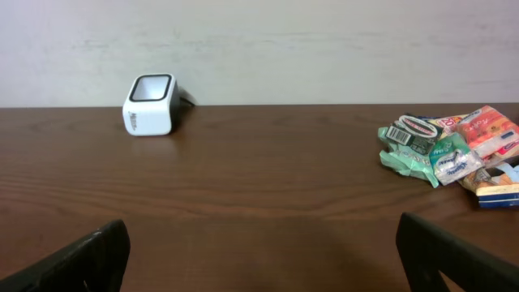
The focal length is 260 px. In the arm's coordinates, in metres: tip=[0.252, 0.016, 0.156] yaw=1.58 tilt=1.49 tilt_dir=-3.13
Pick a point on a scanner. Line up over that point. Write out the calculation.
Scanner: at (150, 103)
Going straight down, the gripper lands: below the picture
Offset right in the picture ≈ -0.202 m
Offset up in the picture ≈ 0.387 m
Picture right, in the arm's axes = (cos(yaw), sin(yaw)) = (cos(1.58), sin(1.58)) = (-0.009, 1.000)
Picture up, in the arm's axes = (-sin(yaw), cos(yaw)) = (-1.000, -0.009)
Move = offset right × picture right + offset up × picture up = -0.202 × (-0.009, 1.000) + 0.387 × (-1.000, -0.009) = (-0.385, -0.205) m
Goal = tip + move = (0.252, 0.016) + (-0.385, -0.205) = (-0.133, -0.189) m
Distance to move = √((-0.385)² + (-0.205)²) = 0.436 m
Lined up before the move (within 0.02 m)? 0.436 ≥ 0.02, so no
